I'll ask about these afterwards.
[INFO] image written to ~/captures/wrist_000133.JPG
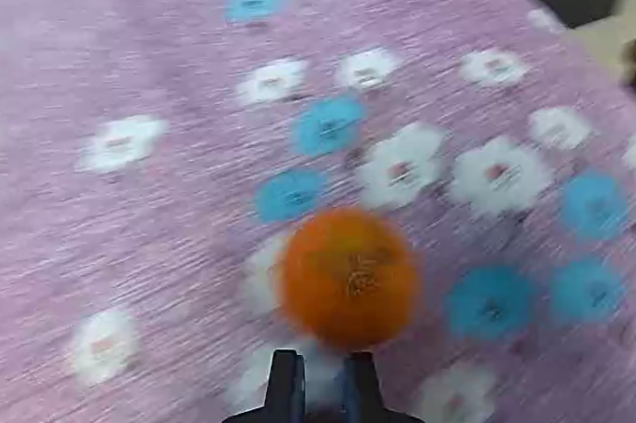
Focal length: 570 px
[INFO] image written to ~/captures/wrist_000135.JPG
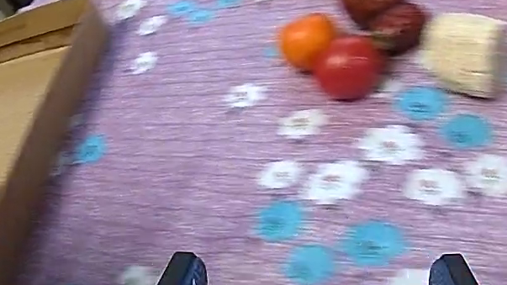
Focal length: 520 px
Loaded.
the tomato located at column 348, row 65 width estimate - 3 centimetres
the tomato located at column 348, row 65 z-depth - 23 centimetres
